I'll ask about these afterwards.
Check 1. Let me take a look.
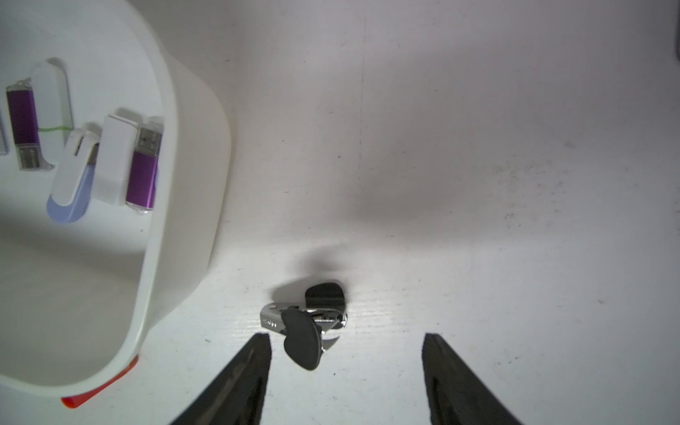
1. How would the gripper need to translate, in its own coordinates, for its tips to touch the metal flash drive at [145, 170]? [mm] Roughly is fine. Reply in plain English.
121 millimetres to the left, 43 millimetres up and 79 millimetres forward in the gripper frame.
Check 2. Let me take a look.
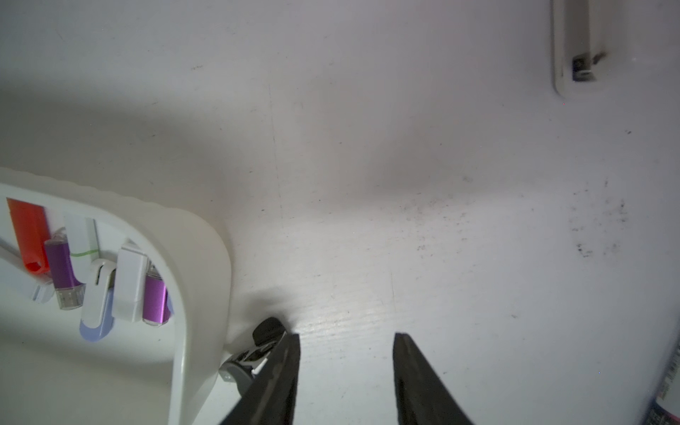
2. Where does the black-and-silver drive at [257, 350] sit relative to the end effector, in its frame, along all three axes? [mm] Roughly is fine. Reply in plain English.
57 millimetres to the left, 67 millimetres down and 46 millimetres forward.
